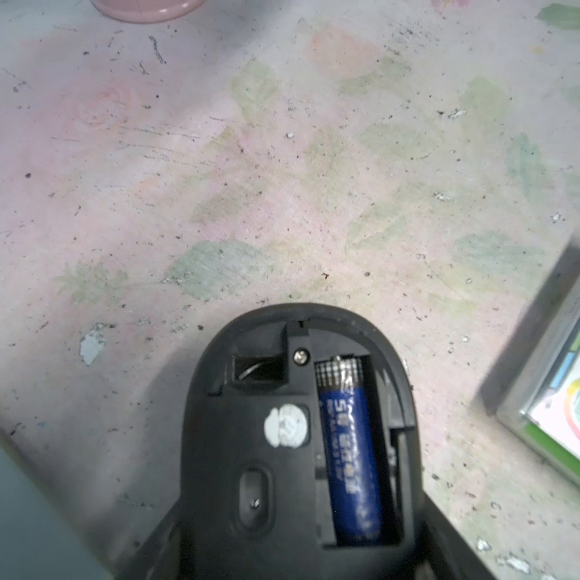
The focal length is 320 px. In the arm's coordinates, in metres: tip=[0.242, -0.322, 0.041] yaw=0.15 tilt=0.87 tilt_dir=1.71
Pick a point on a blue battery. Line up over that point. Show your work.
Blue battery: at (356, 512)
Where the gripper would land: (302, 494)
Offset right in the picture ≈ 0.011 m
Offset up in the picture ≈ -0.001 m
Picture right, in the arm's axes = (cos(yaw), sin(yaw)) = (cos(0.15), sin(0.15)) = (0.989, 0.149)
Picture up, in the arm's axes = (-sin(yaw), cos(yaw)) = (-0.149, 0.989)
Move = offset right × picture right + offset up × picture up = 0.011 × (0.989, 0.149) + (-0.001) × (-0.149, 0.989) = (0.011, 0.001) m
New position = tip + move = (0.242, -0.322) + (0.011, 0.001) = (0.253, -0.321) m
Length of the move = √(0.011² + 0.001²) = 0.011 m
Already lined up (within 0.02 m)? 0.011 < 0.02, so yes
